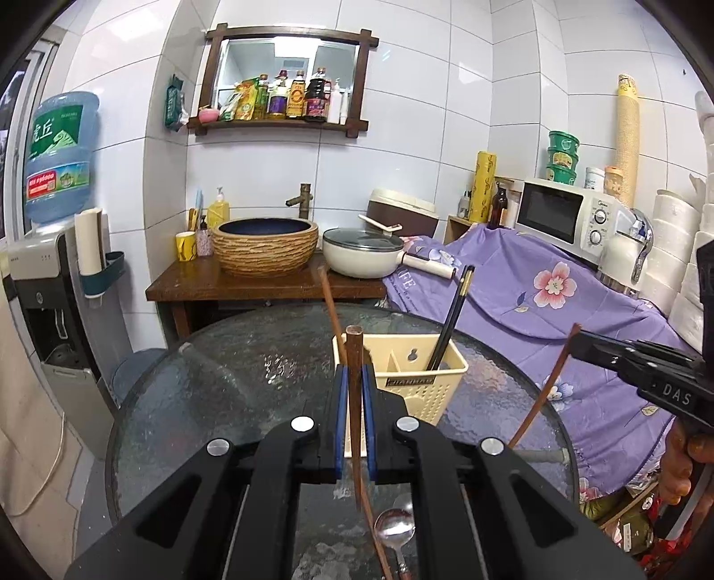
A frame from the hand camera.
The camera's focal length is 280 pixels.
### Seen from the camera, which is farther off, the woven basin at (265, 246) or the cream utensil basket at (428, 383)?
The woven basin

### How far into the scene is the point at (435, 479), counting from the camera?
Roughly 2.1 inches

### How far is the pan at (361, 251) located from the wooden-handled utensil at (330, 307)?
Roughly 22.3 inches

